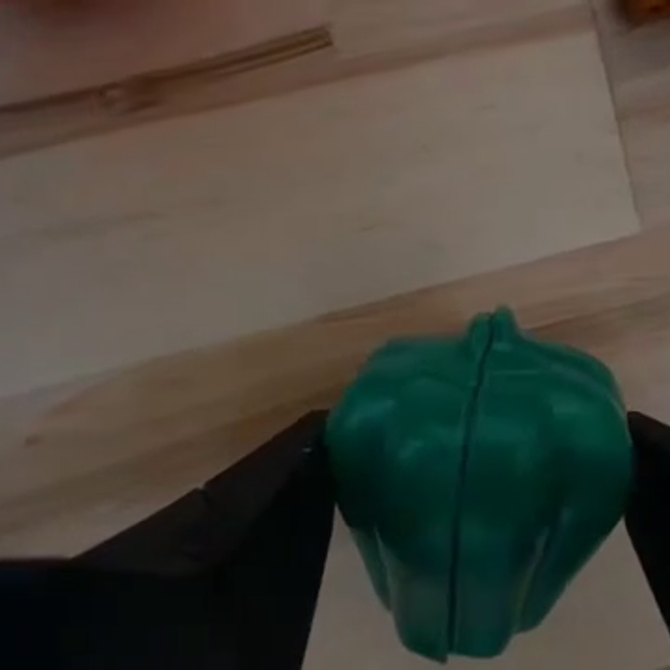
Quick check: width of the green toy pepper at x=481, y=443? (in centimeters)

Best guess: 4.3 cm.

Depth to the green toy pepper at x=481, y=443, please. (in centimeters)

Maybe 8.0 cm.

